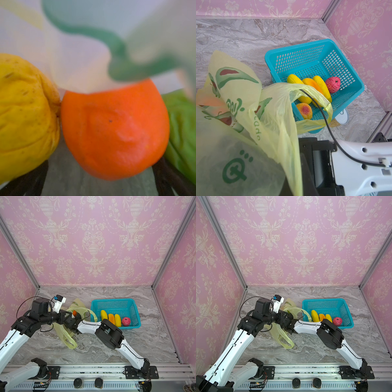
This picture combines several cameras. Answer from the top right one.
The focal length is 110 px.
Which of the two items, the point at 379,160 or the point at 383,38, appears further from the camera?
the point at 383,38

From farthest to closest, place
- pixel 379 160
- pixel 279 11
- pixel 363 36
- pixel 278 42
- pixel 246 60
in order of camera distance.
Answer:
pixel 363 36 → pixel 279 11 → pixel 278 42 → pixel 246 60 → pixel 379 160

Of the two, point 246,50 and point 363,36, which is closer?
point 246,50

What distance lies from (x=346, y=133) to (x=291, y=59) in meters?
0.363

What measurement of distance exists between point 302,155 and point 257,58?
0.417 m

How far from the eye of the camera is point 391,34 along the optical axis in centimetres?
54.1

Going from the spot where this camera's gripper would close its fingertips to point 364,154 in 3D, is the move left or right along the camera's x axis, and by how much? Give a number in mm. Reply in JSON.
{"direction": "right", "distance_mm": 88}

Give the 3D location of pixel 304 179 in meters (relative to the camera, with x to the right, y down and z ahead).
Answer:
(0.006, 0.045, 0.066)

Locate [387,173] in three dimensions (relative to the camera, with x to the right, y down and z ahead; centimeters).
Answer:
(11.0, 8.4, 12.7)

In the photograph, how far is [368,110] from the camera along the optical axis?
57.4cm

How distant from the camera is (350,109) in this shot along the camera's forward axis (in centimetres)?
52.5

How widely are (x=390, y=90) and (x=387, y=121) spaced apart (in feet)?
0.563

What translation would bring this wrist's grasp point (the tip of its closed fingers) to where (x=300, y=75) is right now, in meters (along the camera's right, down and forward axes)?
(0.028, -0.143, 0.387)

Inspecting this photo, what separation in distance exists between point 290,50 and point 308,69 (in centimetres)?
16.4

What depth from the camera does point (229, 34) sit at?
42.4cm

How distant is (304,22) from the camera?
0.650 m

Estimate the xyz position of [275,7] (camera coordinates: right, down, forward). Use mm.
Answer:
(-91, -417, 538)

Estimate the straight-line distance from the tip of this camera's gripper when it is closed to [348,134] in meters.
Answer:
0.445

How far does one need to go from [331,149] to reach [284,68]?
0.341 m

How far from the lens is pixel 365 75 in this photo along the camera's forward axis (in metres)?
0.704

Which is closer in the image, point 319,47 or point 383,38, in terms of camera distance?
point 319,47

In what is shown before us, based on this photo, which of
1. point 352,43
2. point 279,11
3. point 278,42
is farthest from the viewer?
point 352,43

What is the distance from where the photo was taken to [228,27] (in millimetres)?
433

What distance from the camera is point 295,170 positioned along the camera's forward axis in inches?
2.90

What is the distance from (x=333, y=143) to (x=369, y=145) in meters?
0.047

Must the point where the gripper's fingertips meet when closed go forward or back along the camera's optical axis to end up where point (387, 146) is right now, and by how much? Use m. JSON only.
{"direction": "forward", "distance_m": 0.041}

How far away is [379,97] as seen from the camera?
0.681 metres
